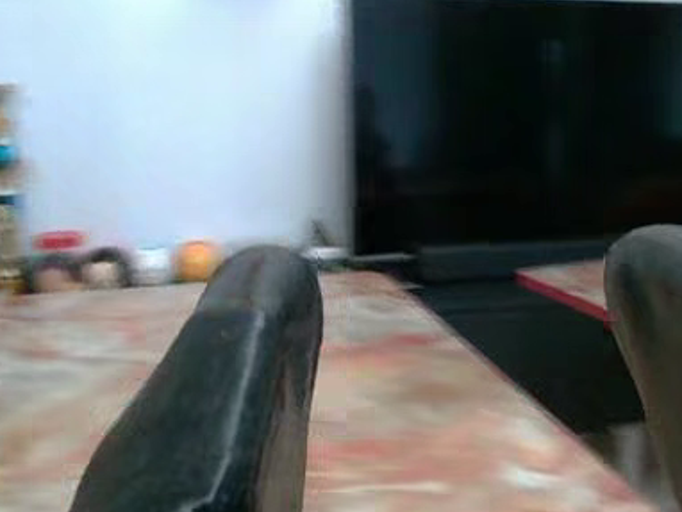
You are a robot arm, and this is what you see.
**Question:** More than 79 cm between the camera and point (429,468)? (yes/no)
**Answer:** No

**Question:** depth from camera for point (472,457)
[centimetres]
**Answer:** 51 cm

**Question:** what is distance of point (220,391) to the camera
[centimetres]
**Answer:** 6 cm

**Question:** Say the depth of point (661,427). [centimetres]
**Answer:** 9 cm

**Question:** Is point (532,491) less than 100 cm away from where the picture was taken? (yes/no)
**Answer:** Yes

